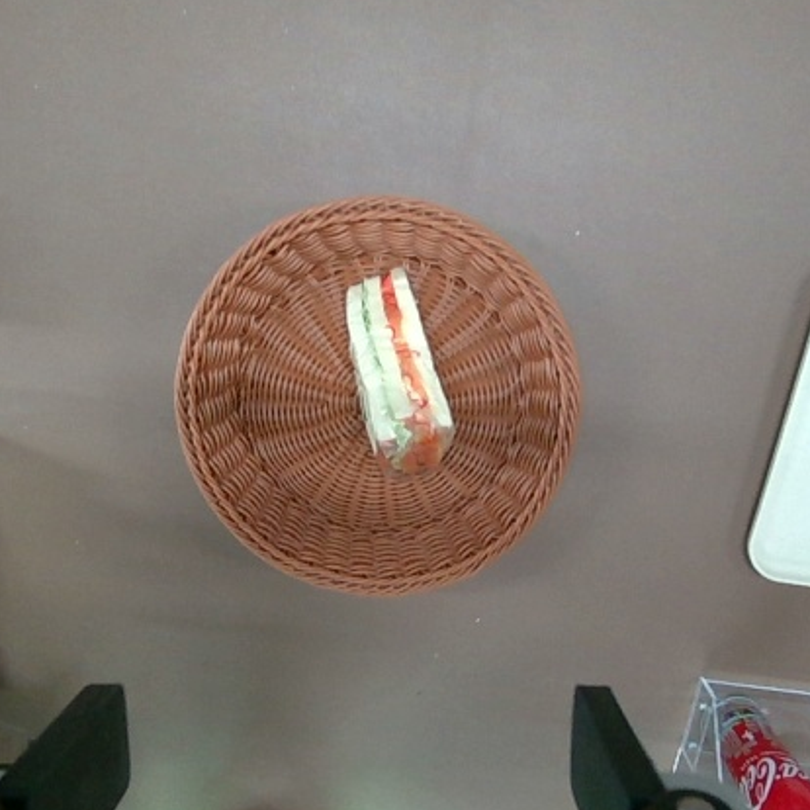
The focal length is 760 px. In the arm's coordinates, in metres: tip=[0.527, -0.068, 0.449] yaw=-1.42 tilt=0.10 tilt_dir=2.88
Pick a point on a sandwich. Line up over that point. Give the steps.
Sandwich: pixel (400, 368)
Going straight down, the gripper lands at: (409, 407)
Gap right in the image ≈ -0.007 m
Gap up in the image ≈ 0.020 m
Image right, in the arm's axes = (cos(yaw), sin(yaw)) = (cos(-1.42), sin(-1.42)) = (0.150, -0.989)
Image up, in the arm's axes = (-sin(yaw), cos(yaw)) = (0.989, 0.150)
Move = gap right × image right + gap up × image up = -0.007 × (0.150, -0.989) + 0.020 × (0.989, 0.150) = (0.019, 0.010) m
Target = tip + move = (0.527, -0.068) + (0.019, 0.010) = (0.546, -0.058) m
Length of the move = √(0.019² + 0.010²) = 0.021 m
Lined up already (within 0.02 m)? 0.021 ≥ 0.02, so no
